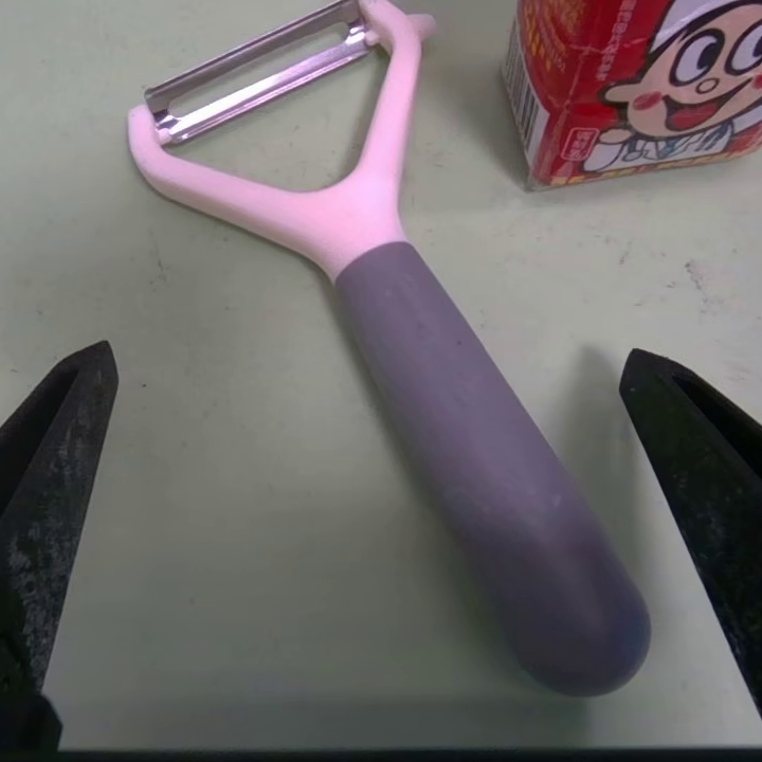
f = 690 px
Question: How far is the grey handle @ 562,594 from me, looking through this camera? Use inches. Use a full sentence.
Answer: Along the camera's viewing axis, the grey handle @ 562,594 is 4.3in out.

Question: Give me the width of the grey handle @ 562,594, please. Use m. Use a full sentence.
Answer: The span of the grey handle @ 562,594 from edge to edge is 0.021m.

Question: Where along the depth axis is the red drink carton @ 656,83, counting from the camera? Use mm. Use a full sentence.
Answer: The distance from the camera to the red drink carton @ 656,83 is 112mm.

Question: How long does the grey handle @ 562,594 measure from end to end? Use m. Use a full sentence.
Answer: The estimated length of the grey handle @ 562,594 is 0.085m.

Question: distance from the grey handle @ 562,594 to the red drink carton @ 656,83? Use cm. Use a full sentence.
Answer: In the real scene, the grey handle @ 562,594 and the red drink carton @ 656,83 are separated by 8.5cm, point to point.

